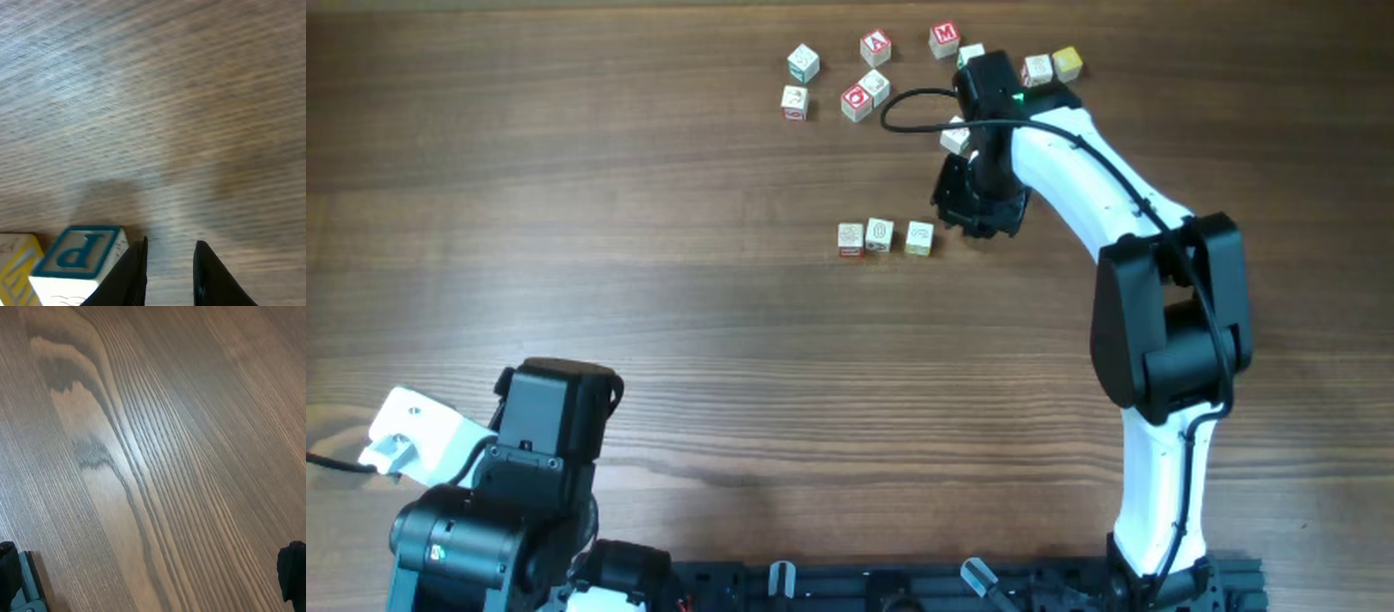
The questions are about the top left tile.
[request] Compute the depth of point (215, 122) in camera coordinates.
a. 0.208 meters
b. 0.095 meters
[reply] b. 0.095 meters
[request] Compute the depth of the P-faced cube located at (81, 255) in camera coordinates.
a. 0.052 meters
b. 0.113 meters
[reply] b. 0.113 meters
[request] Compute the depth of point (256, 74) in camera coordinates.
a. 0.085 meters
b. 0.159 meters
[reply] a. 0.085 meters
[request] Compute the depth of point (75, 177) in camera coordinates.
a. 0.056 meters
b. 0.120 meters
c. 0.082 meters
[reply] b. 0.120 meters
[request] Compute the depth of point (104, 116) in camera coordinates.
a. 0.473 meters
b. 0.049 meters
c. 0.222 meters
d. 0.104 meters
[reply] d. 0.104 meters
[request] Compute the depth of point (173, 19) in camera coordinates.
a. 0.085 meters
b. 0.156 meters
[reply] a. 0.085 meters
